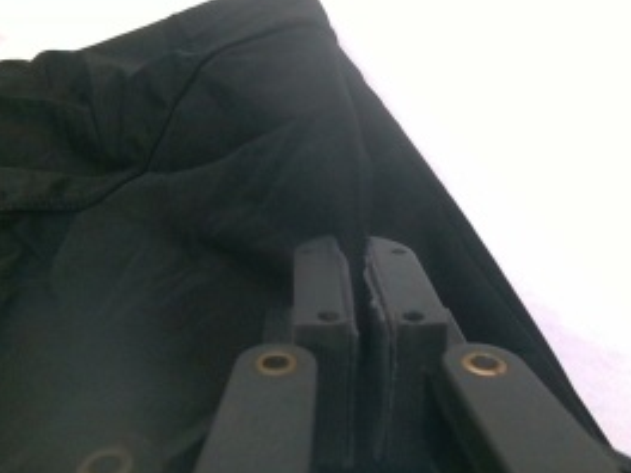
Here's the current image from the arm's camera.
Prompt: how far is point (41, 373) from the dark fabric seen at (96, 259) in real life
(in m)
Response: 0.040

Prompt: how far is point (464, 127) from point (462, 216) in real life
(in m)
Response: 0.051

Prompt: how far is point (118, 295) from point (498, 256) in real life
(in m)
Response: 0.119

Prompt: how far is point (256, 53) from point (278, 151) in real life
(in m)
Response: 0.047

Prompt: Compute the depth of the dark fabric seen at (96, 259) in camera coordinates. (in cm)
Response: 17.0

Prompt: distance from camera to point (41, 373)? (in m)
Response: 0.146

